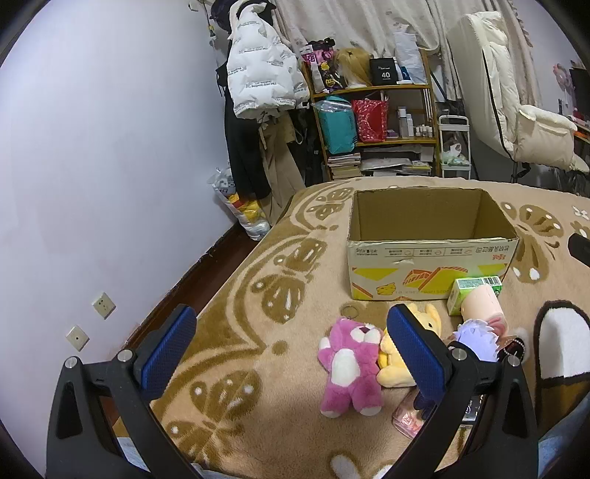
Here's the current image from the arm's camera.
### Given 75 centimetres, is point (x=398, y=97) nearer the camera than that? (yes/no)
no

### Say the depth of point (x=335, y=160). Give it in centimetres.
123.6 centimetres

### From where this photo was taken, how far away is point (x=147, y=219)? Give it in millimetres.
907 millimetres

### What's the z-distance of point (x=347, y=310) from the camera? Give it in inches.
12.2 inches

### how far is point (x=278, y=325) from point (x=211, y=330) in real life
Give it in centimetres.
11.6 centimetres

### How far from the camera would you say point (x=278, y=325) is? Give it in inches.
12.8 inches

